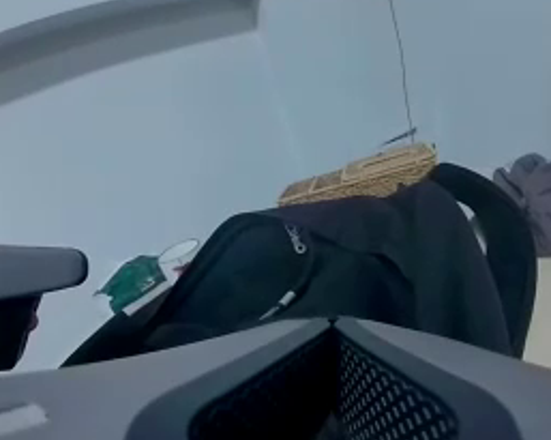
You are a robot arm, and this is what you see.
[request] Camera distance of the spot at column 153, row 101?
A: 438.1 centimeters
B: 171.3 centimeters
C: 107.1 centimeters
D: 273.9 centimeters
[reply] C
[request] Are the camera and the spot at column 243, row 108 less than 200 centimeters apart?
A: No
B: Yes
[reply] B
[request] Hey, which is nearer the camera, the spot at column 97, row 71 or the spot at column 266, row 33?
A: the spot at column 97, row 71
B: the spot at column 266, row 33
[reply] A
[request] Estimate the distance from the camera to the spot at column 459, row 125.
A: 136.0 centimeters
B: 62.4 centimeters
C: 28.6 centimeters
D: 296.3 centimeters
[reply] A
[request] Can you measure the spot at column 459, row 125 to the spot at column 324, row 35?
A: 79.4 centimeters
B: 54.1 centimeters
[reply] A
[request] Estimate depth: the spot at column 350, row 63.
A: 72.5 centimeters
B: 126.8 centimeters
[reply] B
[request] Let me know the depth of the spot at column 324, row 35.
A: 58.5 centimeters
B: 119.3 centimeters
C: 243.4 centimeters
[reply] B
